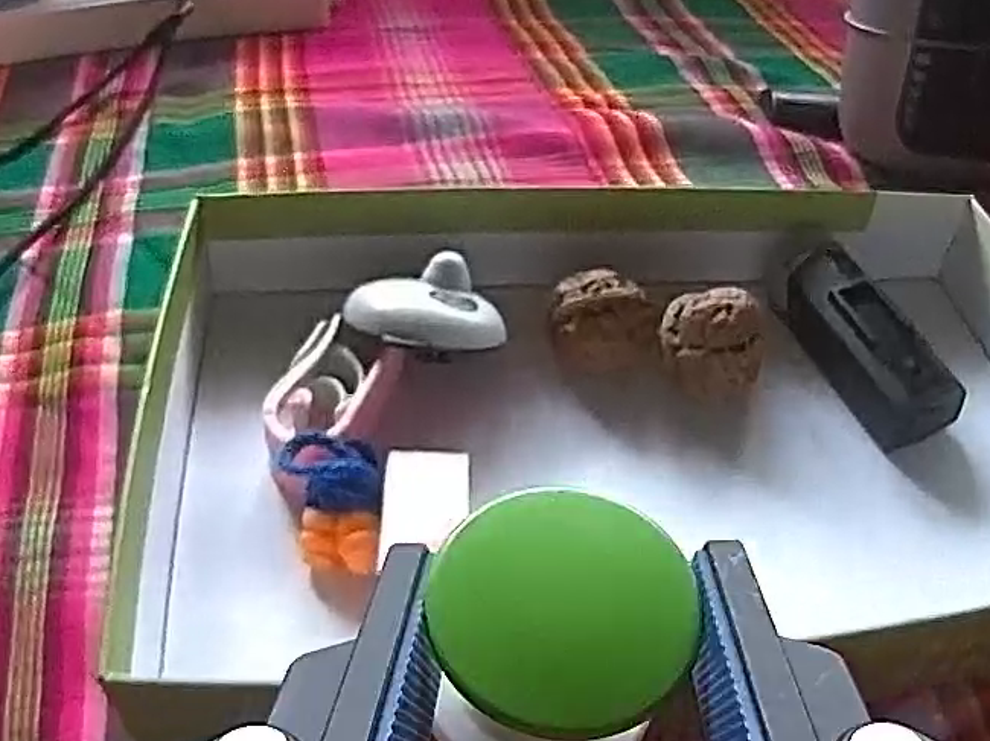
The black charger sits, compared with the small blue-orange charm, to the right in the photo.
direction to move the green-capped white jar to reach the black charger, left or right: right
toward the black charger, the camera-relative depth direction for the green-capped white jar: farther
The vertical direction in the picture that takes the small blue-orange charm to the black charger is up.
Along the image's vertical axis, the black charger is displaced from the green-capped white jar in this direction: up.
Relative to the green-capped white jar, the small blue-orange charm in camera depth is farther.
